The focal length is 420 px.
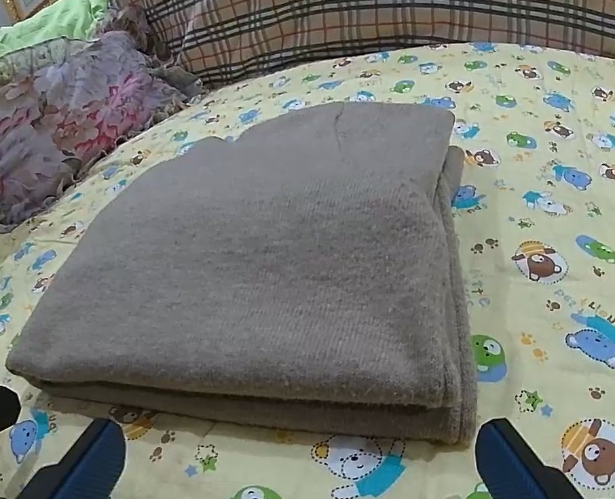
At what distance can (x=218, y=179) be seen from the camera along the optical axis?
23.6 cm

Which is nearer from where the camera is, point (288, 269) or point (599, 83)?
point (288, 269)

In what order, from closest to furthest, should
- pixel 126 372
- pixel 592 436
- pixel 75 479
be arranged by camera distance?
pixel 75 479, pixel 592 436, pixel 126 372

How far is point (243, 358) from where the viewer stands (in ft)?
0.489

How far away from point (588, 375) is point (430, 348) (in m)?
0.085

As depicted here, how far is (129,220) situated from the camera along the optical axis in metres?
0.222

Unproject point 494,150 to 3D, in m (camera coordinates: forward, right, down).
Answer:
(0.317, 0.154, -0.086)

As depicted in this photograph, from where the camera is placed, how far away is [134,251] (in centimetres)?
20.3

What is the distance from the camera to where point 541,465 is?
0.077 metres

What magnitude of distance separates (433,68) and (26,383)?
0.504 metres

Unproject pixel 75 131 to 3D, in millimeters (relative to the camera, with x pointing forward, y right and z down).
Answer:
(547, -347, -189)

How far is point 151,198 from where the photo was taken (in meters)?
0.235

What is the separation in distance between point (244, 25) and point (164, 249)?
531mm

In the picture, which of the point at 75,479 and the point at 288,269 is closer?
the point at 75,479

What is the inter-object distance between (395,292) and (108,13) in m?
0.774

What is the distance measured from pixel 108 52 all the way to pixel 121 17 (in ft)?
0.320

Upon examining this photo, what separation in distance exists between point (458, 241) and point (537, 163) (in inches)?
5.08

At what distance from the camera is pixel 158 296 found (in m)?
0.182

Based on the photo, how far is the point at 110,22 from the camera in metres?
0.632

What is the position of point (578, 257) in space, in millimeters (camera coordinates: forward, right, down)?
(206, 156, 0)

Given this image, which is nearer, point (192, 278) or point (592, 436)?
point (592, 436)

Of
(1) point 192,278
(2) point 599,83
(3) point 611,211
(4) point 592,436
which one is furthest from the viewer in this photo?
(2) point 599,83

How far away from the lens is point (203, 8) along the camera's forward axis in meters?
0.584
